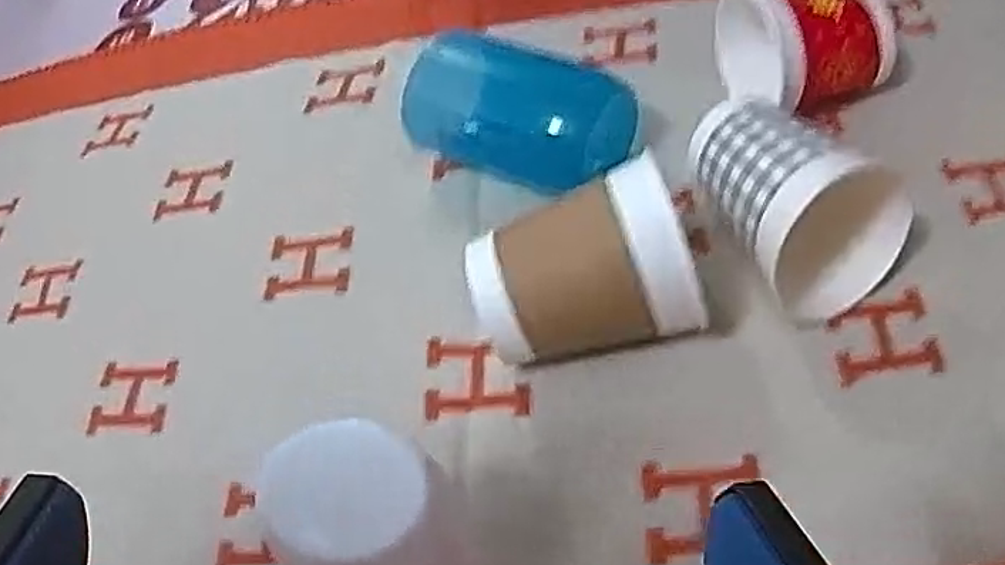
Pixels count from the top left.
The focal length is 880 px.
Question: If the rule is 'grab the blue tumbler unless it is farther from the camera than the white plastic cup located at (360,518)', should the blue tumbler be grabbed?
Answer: no

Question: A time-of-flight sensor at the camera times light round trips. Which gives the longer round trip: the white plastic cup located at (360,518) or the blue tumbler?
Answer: the blue tumbler

